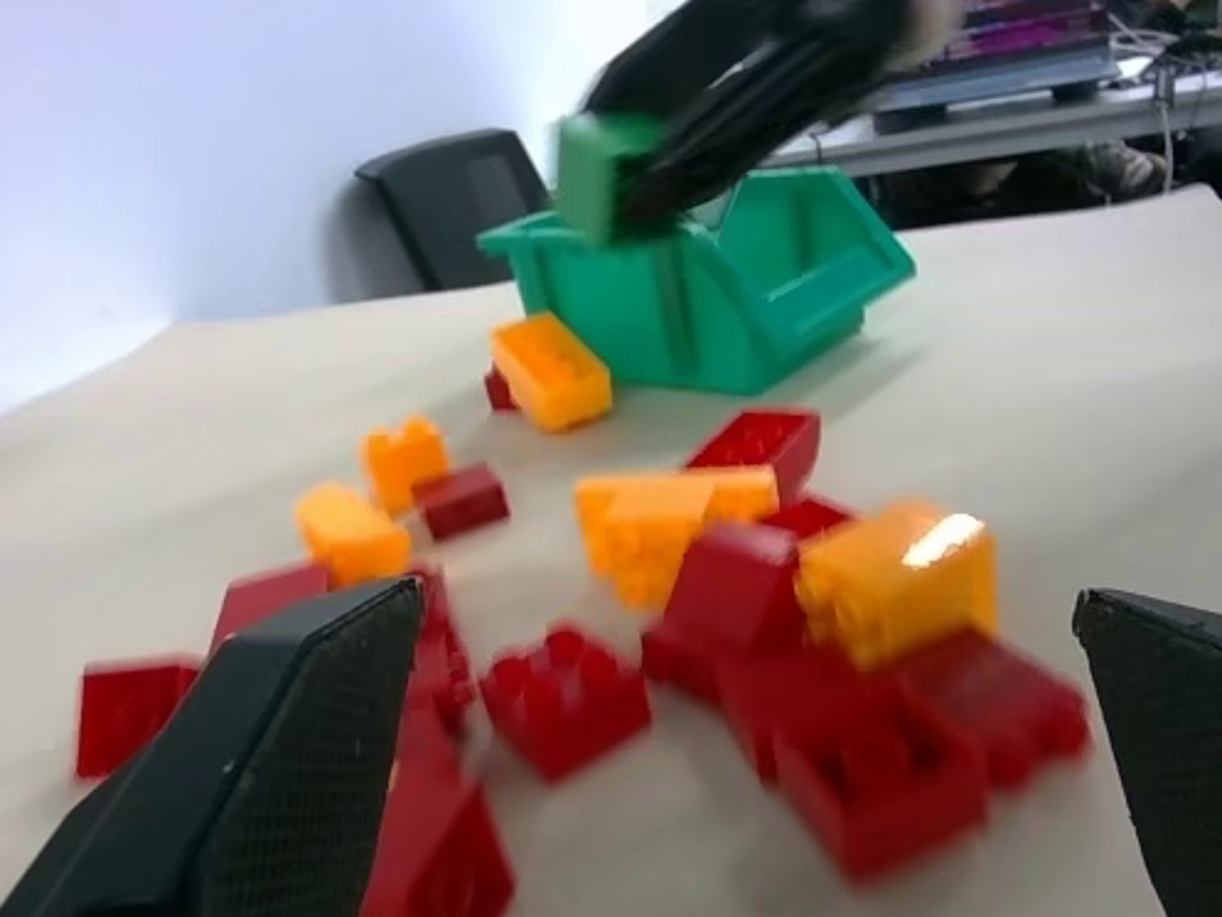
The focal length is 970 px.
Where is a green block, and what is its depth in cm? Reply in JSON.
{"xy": [724, 308], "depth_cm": 43.4}
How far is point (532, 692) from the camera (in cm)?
23.2
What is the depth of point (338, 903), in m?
0.078
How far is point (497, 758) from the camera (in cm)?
24.7
